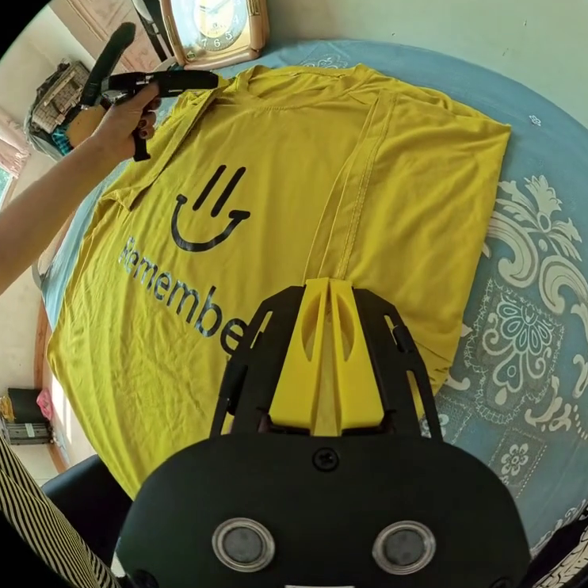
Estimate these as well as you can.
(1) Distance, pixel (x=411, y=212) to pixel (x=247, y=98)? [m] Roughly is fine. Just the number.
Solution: 0.33
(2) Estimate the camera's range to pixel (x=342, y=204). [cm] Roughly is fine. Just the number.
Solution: 19
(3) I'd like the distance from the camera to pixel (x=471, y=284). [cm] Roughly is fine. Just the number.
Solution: 15
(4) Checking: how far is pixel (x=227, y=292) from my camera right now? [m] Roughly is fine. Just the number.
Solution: 0.22
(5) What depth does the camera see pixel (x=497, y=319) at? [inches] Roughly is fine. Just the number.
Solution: 5
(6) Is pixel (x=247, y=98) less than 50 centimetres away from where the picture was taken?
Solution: Yes.
